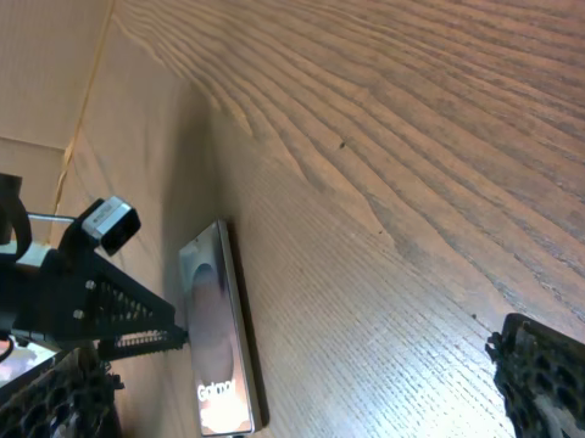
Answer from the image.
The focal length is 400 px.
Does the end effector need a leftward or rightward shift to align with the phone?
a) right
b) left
b
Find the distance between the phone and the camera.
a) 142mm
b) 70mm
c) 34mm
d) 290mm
d
